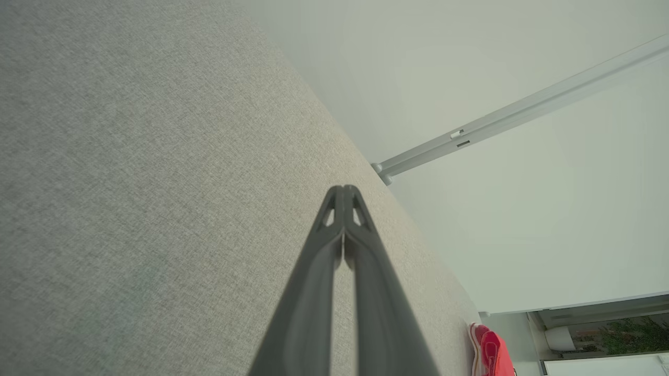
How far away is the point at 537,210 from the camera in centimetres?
68.7

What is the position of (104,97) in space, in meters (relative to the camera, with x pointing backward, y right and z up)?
(-0.163, -0.154, 0.055)

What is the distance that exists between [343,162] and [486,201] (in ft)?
1.79

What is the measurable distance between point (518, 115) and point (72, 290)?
0.70 metres

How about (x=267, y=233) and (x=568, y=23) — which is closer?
(x=267, y=233)

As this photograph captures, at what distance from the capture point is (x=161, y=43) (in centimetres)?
21.3

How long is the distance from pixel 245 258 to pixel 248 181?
0.221 feet

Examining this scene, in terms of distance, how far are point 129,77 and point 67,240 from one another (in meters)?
0.12

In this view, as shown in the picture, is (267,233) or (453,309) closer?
(267,233)

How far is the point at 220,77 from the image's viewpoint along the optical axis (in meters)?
0.25

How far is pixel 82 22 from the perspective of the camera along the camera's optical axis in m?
0.17

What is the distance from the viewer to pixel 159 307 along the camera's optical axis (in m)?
0.15

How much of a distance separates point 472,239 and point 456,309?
37.3cm

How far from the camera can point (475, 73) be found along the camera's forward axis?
510mm

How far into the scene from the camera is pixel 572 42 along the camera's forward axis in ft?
1.38

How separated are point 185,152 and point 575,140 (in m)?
0.75

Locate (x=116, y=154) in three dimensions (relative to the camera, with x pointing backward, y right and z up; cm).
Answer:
(-15.7, -13.9, 1.6)

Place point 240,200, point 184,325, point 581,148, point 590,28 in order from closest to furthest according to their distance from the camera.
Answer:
1. point 184,325
2. point 240,200
3. point 590,28
4. point 581,148

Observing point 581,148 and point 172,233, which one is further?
point 581,148

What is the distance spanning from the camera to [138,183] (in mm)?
160

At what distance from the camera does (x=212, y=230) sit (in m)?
0.19

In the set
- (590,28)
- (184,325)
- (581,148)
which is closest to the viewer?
(184,325)

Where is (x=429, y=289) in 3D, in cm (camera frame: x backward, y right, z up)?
(-44.7, 17.0, -19.6)
